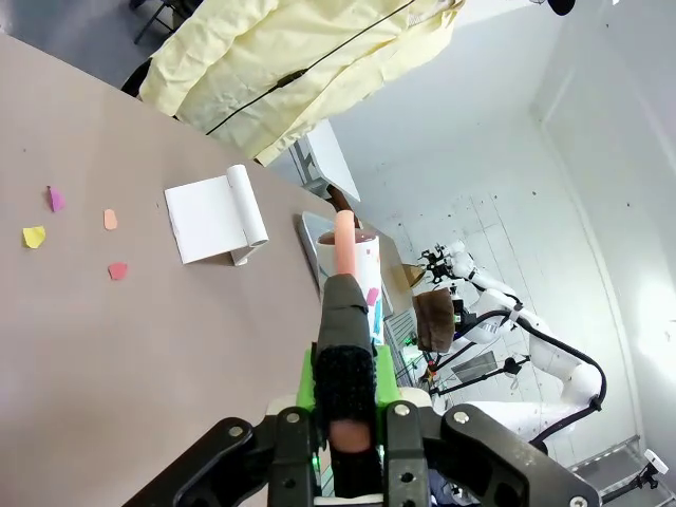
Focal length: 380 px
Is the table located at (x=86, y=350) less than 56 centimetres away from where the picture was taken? yep
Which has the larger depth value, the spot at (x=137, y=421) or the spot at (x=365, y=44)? the spot at (x=365, y=44)
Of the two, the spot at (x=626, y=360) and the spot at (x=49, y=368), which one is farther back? the spot at (x=626, y=360)
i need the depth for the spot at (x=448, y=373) 281.9 centimetres
